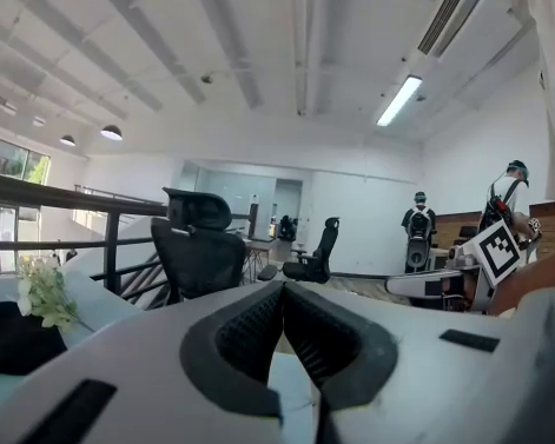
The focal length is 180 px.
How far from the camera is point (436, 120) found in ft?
7.843

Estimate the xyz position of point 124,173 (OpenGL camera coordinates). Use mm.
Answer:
(-4538, 1260, -4163)

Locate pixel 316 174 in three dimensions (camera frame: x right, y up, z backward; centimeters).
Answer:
(82.5, 98.5, -358.7)

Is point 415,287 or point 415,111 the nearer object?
point 415,287

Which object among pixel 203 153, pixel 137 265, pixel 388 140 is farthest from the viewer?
pixel 203 153

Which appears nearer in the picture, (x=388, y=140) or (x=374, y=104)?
(x=374, y=104)

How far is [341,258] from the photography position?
3.548 meters

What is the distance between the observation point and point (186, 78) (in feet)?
9.356

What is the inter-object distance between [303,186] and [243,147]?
2236mm

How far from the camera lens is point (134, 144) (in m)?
4.087

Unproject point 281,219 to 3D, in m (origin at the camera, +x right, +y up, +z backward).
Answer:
(0.112, 0.071, -5.636)

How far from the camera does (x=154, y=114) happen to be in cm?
401.1

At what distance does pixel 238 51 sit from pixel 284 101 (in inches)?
60.40

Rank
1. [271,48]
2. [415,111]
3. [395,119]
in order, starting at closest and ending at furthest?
1. [271,48]
2. [415,111]
3. [395,119]

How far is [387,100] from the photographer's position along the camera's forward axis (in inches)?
98.68

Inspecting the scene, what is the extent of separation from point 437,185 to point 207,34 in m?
5.051

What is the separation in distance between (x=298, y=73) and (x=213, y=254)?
3.078 m

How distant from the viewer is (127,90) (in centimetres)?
271.7

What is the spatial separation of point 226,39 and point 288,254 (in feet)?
15.468

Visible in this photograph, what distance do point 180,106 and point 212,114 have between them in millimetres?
1109

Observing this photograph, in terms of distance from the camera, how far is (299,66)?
2.158m

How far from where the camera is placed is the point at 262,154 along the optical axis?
3.714 m

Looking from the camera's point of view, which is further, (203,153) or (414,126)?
(203,153)
